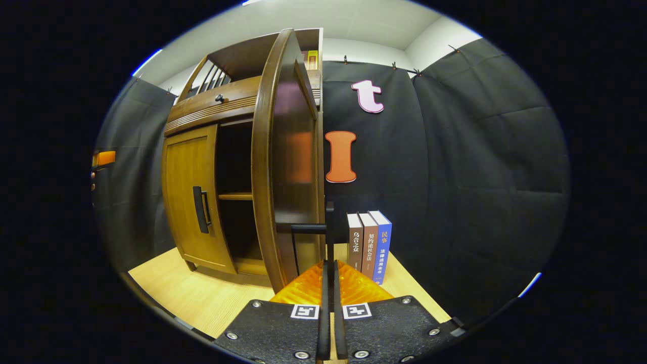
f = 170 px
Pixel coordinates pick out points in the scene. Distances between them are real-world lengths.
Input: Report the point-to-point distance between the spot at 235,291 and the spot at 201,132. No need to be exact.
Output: Roughly 613mm.
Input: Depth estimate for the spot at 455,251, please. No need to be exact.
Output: Roughly 606mm.
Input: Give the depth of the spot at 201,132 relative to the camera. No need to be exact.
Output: Roughly 350mm.
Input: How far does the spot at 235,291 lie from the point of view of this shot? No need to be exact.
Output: Roughly 393mm.
